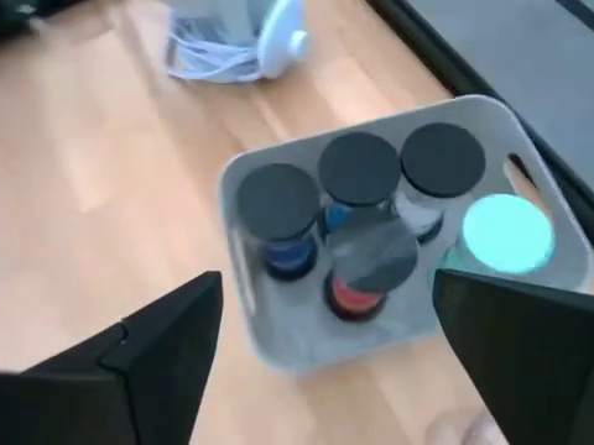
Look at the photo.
If I'm looking through this camera, how far away is the surface at [568, 108]? Answer in cm. Answer in a sentence. Answer: The camera sees the surface at [568, 108] at a depth of 124.4 cm.
Depth reading at the surface at [328, 307]? Answer in cm. Answer in a sentence. Answer: From the lens, the surface at [328, 307] is about 29.7 cm away.
Which one is less deep in the scene, the surface at [515, 273] or the surface at [371, 98]? Answer in a sentence. Answer: Of the surface at [515, 273] and the surface at [371, 98], the one in front from the camera's view is the surface at [515, 273].
The surface at [387, 99] — depth? Answer in cm. Answer in a sentence. Answer: The z-distance from the camera to the surface at [387, 99] is 36.6 cm.
